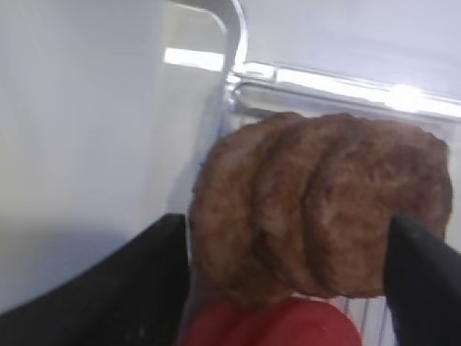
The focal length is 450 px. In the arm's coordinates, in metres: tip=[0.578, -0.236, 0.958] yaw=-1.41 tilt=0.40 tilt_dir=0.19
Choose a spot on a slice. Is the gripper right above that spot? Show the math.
Slice: pixel (283, 178)
Spot straight below the gripper: (288, 217)
Offset right in the image ~ -0.003 m
Offset up in the image ~ 0.017 m
Image right, in the arm's axes = (cos(yaw), sin(yaw)) = (cos(-1.41), sin(-1.41)) = (0.160, -0.987)
Image up, in the arm's axes = (-sin(yaw), cos(yaw)) = (0.987, 0.160)
Move = offset right * image right + offset up * image up = -0.003 * (0.160, -0.987) + 0.017 * (0.987, 0.160) = (0.016, 0.006) m
Goal = tip + move = (0.578, -0.236) + (0.016, 0.006) = (0.594, -0.230) m
Length of the move = sqrt(0.016**2 + 0.006**2) = 0.017 m
Lined up (within 0.02 m)? 0.017 < 0.02, so yes
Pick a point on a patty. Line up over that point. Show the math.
Patty: pixel (388, 169)
Spot straight below the gripper: (288, 217)
Offset right in the image ~ 0.047 m
Offset up in the image ~ 0.021 m
Image right, in the arm's axes = (cos(yaw), sin(yaw)) = (cos(-1.41), sin(-1.41)) = (0.160, -0.987)
Image up, in the arm's axes = (-sin(yaw), cos(yaw)) = (0.987, 0.160)
Move = offset right * image right + offset up * image up = 0.047 * (0.160, -0.987) + 0.021 * (0.987, 0.160) = (0.028, -0.043) m
Goal = tip + move = (0.578, -0.236) + (0.028, -0.043) = (0.606, -0.279) m
Length of the move = sqrt(0.028**2 + (-0.043)**2) = 0.051 m
Lined up before the move (within 0.02 m)? 0.051 >= 0.02, so no
